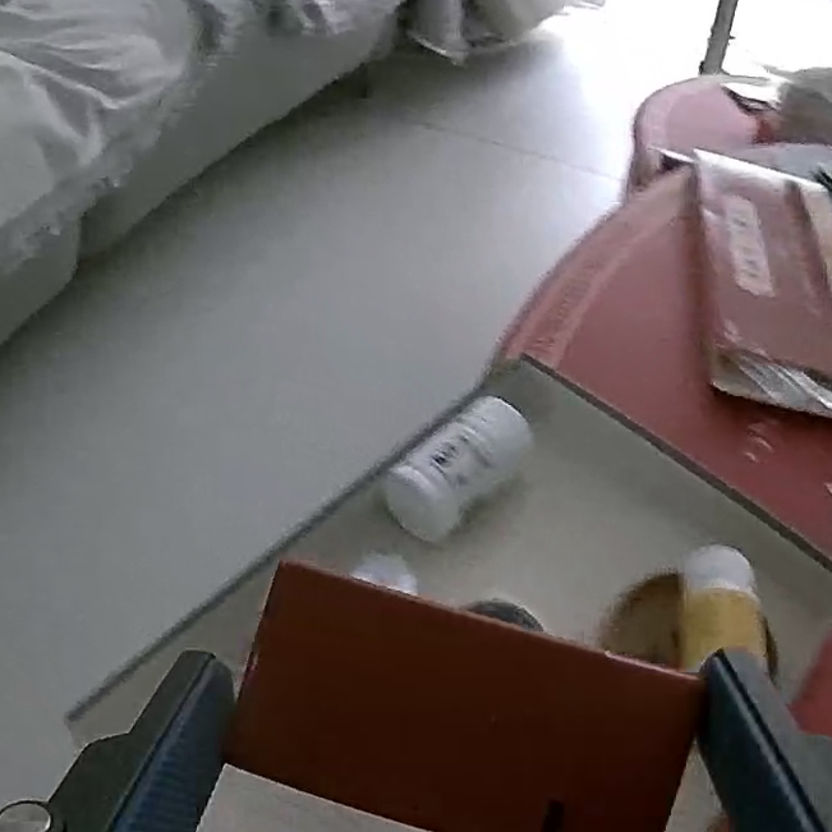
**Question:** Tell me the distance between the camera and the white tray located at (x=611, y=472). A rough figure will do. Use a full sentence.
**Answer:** The camera sees the white tray located at (x=611, y=472) at a depth of 398 mm.

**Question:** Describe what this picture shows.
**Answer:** A gripper holds a reddish-brown, flat-sided object over a pale tray with a white bottle and a yellow bottle with a white top, beside a red surface, a pale floor and white bedding.

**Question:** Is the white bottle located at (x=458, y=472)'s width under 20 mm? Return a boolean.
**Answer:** false

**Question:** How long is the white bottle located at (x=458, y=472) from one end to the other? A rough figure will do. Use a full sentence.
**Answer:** The true length of the white bottle located at (x=458, y=472), not its pixel size, is 77 mm.

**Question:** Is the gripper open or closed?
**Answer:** Its jaws are apart, holding a reddish-brown object between them.

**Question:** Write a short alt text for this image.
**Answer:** A gripper holding a reddish-brown object above a tray of bottles in a bright room.

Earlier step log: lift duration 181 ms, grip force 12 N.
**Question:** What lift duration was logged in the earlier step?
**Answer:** 181 ms

